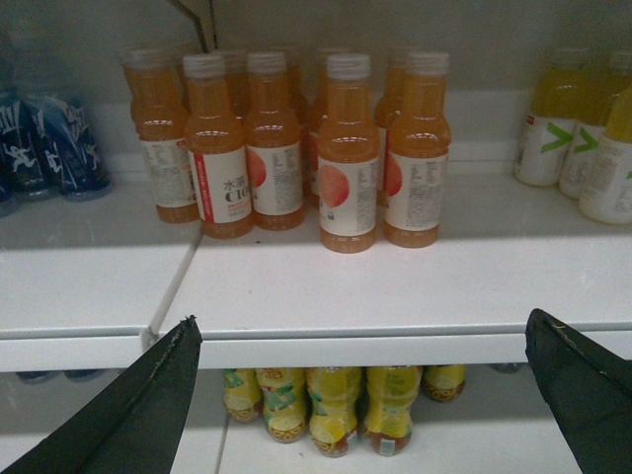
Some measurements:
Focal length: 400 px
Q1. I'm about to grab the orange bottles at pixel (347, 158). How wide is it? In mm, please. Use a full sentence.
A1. The orange bottles at pixel (347, 158) is roughly 58 mm across.

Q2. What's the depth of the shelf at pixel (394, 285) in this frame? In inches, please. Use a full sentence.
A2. The estimated depth of the shelf at pixel (394, 285) from the camera is 15.2 in.

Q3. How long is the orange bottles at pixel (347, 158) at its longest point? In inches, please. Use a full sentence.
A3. The real-world length of the orange bottles at pixel (347, 158) comes to approximately 7.7 in.

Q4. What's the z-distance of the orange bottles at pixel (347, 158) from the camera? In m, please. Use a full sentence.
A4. Along the camera's viewing axis, the orange bottles at pixel (347, 158) is 0.382 m out.

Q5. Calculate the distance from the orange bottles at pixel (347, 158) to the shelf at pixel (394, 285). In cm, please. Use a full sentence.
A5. The real-world distance between the orange bottles at pixel (347, 158) and the shelf at pixel (394, 285) is approximately 13.1 cm.

